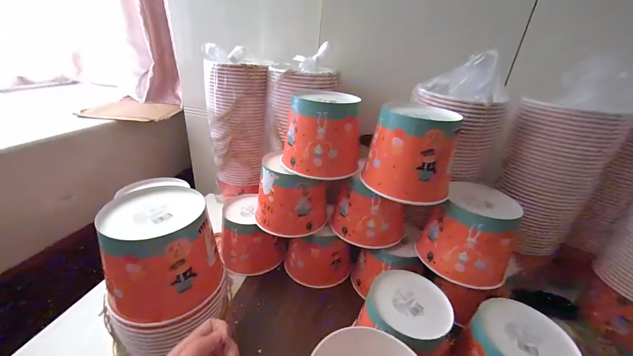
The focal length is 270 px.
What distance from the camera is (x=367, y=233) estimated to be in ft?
1.800

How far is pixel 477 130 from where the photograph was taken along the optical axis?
0.494 meters

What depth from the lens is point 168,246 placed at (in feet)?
1.163

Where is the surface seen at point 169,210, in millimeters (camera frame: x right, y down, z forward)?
(-218, 47, 399)

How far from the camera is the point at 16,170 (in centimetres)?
62.0

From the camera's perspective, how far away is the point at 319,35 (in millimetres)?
998

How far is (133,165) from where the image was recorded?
917 mm

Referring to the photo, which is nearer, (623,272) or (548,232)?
(548,232)

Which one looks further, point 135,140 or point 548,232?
point 135,140

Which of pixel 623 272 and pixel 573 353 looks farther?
pixel 623 272

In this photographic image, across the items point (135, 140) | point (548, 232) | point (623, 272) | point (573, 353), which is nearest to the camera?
point (573, 353)

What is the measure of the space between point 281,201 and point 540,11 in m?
0.665

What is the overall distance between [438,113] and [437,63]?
443mm

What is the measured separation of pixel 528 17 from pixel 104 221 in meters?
0.871

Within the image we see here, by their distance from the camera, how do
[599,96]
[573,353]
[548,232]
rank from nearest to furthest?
[573,353] → [599,96] → [548,232]

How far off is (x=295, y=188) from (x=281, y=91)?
9.03 inches

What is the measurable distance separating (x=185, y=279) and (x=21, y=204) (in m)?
0.592

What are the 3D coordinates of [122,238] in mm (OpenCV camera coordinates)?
(-236, 73, 328)

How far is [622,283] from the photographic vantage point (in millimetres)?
662

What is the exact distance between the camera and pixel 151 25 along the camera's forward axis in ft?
3.267

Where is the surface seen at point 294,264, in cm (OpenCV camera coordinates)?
(-5.1, 20.4, 63.2)

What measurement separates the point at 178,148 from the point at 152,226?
0.765 metres

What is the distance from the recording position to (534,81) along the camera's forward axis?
59.5cm
